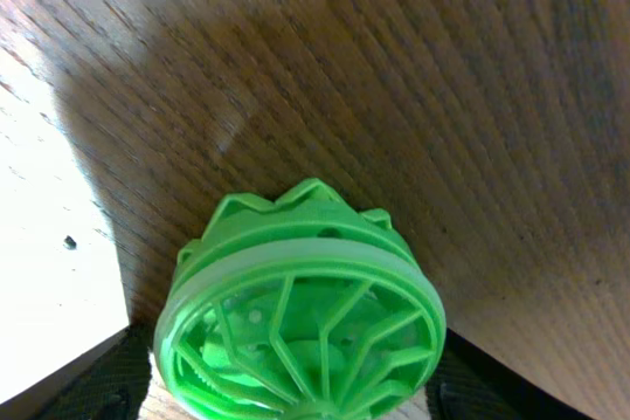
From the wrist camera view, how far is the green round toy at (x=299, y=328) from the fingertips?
about 39 mm
